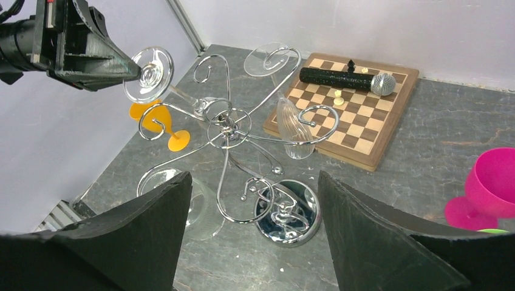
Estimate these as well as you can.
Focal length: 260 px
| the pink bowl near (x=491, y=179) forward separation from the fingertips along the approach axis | 123 mm. |
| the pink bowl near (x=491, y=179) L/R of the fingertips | Right. |
